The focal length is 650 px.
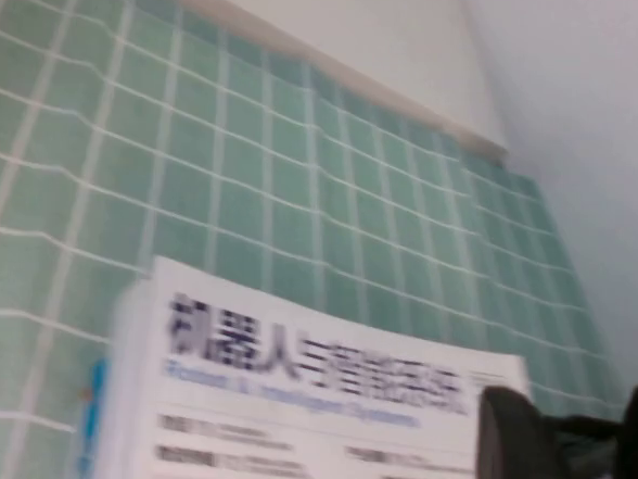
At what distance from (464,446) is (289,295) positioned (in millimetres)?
138

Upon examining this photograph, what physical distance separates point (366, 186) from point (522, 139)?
0.266m

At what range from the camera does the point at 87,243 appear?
1.148 feet

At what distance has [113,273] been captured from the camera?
1.144 feet

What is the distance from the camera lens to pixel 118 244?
0.361m

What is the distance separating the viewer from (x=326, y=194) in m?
0.506

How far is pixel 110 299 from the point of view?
0.337 metres

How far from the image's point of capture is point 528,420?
0.320 feet

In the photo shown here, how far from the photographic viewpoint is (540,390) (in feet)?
1.709

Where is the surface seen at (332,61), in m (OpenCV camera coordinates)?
(0.013, -0.169, 0.629)

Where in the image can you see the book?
(300, 408)

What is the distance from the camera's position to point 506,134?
0.750 m

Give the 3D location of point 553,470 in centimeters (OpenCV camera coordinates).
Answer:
(3.0, 2.9, 8.4)
